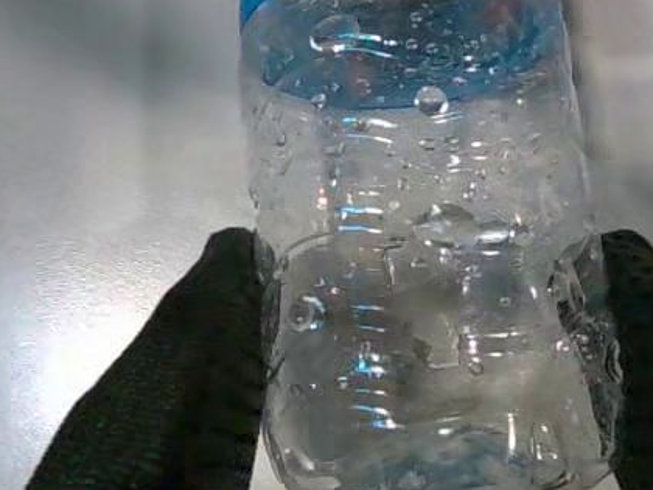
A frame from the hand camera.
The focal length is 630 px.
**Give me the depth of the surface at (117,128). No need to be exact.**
It's roughly 13 centimetres from the lens.

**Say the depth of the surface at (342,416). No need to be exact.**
It's 8 centimetres away.

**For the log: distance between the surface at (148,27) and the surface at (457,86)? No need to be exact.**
~7 centimetres

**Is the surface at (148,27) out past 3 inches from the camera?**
Yes

